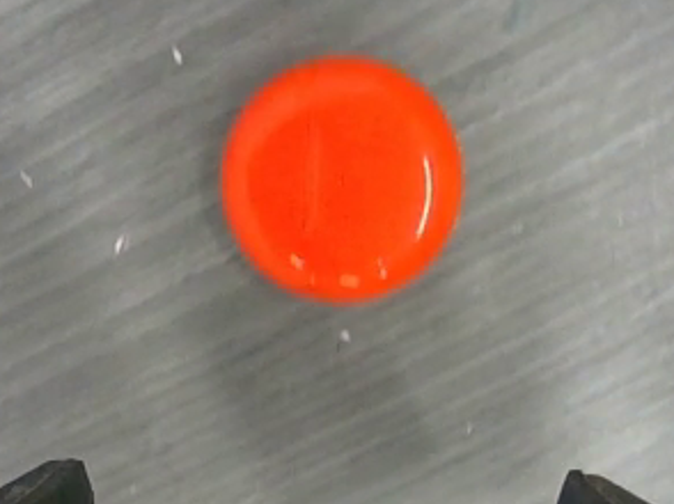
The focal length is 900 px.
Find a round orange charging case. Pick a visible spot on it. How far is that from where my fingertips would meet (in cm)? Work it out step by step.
Where the fingertips would meet: at (319, 487), depth: about 14.9 cm
Round orange charging case: at (340, 172), depth: about 17.7 cm
Ahead = object depth - fingertip depth = 17.7 - 14.9 = 2.8 cm
Right of the fingertips: about 0.4 cm
Down from the fingertips: about -5.9 cm
Total distance = sqrt(ahead^2 + right^2 + down^2) = sqrt(2.8^2 + 0.4^2 + (-5.9)^2) = 6.5 cm
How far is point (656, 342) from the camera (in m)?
0.200
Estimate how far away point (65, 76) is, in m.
0.193
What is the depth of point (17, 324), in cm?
20.3
